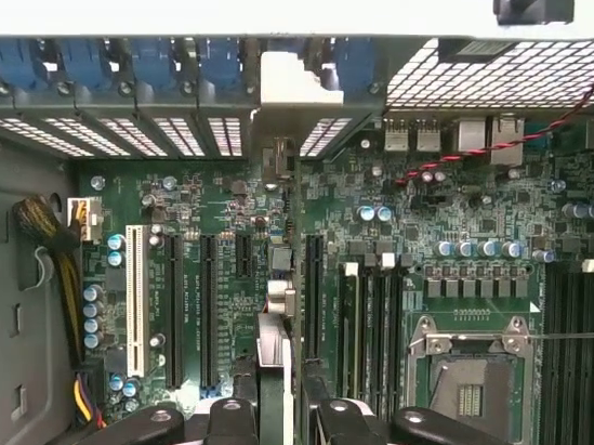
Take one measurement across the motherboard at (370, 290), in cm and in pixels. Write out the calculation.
Actual span ≈ 27.3 cm
Edge pixels: (84, 295), (545, 287)
Apparent span = √((545 - 84)² + (295 - 287)²) = 461 px
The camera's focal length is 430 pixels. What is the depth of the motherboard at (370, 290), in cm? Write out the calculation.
Distance from the camera = focal length × actual span / apparent span = 430 × 27.3 / 461 = 25.5 cm
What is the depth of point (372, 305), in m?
0.250
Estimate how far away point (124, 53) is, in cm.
12.9
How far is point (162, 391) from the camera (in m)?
0.251
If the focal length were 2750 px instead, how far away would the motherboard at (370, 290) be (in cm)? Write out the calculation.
Distance from the camera = focal length × actual span / apparent span = 2750 × 27.3 / 461 = 162.9 cm
